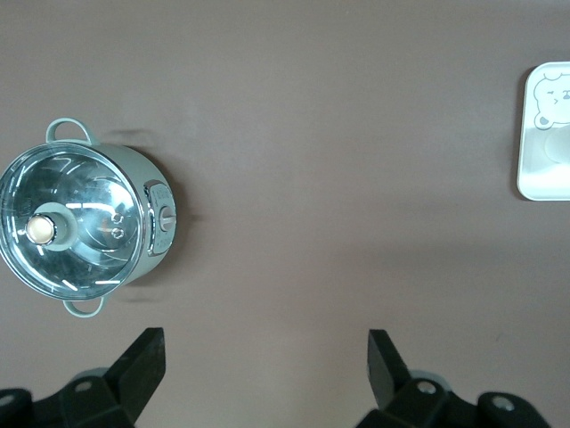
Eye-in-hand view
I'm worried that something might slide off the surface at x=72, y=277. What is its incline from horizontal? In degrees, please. About 31°
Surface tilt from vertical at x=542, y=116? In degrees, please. About 89°
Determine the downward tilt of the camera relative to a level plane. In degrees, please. About 81°
